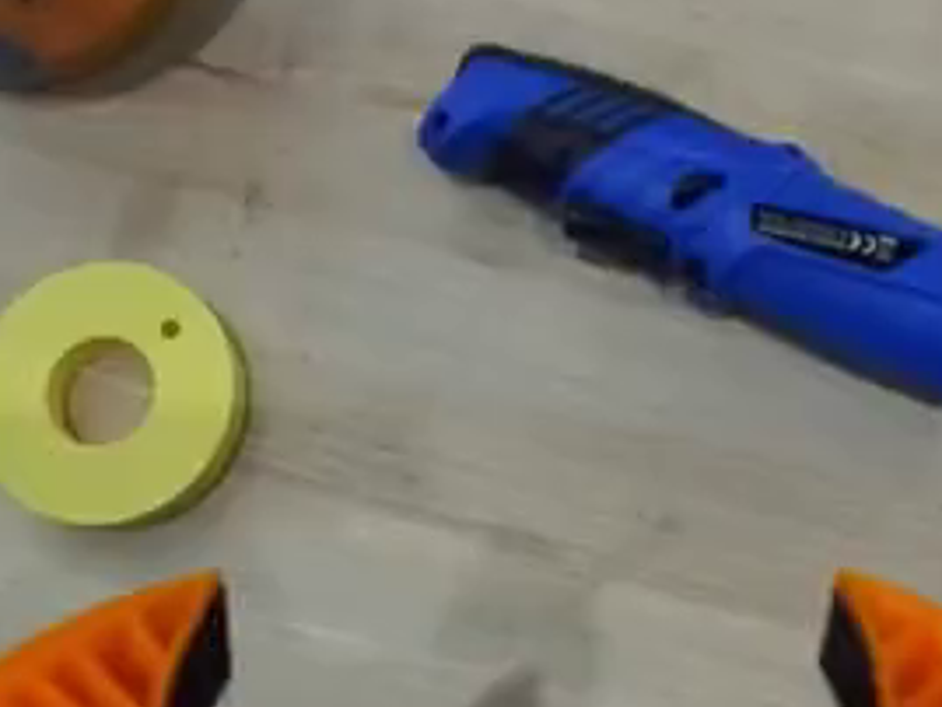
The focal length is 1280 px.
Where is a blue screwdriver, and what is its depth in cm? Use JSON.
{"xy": [698, 204], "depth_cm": 39.6}
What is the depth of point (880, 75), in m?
0.439
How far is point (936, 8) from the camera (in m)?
0.441
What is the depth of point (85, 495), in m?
0.420
